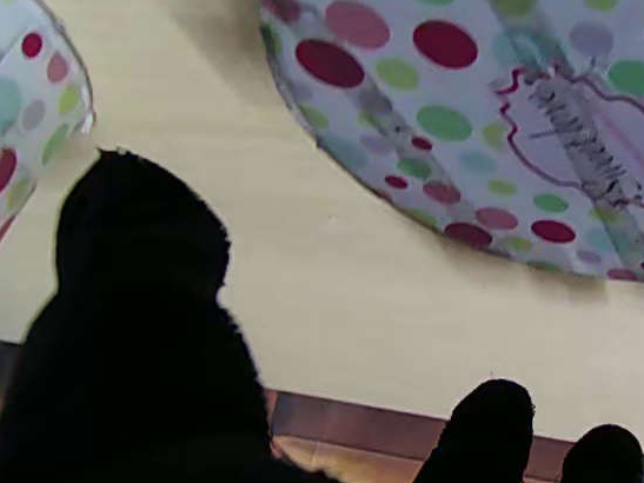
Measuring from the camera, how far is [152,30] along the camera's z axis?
16.3 cm

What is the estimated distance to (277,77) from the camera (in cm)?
13.8

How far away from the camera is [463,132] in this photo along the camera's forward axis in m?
0.132

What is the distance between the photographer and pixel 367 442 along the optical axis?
683 mm

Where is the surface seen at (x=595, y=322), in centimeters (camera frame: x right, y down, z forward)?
(10.7, 3.2, 23.8)

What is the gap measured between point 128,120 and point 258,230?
69 millimetres

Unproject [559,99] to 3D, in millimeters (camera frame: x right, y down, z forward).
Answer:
(44, -26, 113)

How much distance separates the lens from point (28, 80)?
17.0 centimetres

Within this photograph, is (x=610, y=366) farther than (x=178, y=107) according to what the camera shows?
Yes

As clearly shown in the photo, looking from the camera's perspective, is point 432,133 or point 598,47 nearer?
point 598,47

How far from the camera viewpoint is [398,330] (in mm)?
328

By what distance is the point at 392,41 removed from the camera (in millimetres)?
115

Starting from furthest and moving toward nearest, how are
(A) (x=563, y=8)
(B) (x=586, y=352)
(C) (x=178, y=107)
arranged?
(B) (x=586, y=352)
(C) (x=178, y=107)
(A) (x=563, y=8)

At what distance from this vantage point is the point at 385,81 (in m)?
0.126

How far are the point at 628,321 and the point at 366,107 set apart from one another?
0.490 feet

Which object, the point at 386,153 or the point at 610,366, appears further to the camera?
the point at 610,366

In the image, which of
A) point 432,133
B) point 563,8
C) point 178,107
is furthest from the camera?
point 178,107

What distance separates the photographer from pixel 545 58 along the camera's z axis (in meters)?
0.105

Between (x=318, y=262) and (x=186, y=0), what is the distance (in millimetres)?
142

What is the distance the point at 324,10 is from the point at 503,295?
156 millimetres

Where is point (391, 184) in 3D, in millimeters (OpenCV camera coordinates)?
(18, -14, 161)

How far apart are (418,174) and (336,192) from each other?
2.23 inches
